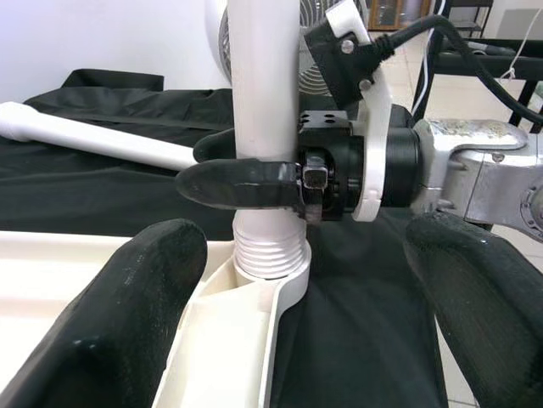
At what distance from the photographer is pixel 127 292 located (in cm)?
6.2

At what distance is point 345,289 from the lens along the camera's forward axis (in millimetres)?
228

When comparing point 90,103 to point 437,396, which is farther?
point 90,103

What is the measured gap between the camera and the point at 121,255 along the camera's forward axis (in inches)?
2.89

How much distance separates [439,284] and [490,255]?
18 millimetres

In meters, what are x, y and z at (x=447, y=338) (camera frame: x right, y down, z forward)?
(0.042, 0.033, 0.082)

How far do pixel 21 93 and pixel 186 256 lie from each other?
605 millimetres

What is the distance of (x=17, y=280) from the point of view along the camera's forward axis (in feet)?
0.746

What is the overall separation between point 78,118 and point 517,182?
495 millimetres

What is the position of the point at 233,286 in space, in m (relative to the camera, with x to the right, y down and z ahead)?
(-0.027, 0.057, 0.236)

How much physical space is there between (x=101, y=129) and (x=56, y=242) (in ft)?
0.608

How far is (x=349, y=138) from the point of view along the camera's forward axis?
188 mm

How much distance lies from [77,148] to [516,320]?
1.372 feet

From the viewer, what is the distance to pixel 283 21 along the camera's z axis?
0.540 feet

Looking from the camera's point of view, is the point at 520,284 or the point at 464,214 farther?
the point at 464,214

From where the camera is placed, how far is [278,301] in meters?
0.206

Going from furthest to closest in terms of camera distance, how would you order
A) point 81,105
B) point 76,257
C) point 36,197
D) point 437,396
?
point 81,105, point 36,197, point 76,257, point 437,396

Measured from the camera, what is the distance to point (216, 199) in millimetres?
191

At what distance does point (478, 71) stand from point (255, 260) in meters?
0.166

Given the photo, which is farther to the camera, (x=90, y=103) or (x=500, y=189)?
(x=90, y=103)

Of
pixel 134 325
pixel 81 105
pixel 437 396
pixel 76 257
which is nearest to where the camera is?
pixel 134 325

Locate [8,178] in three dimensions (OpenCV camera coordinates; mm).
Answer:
(-264, -23, 341)

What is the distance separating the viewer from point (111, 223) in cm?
28.7
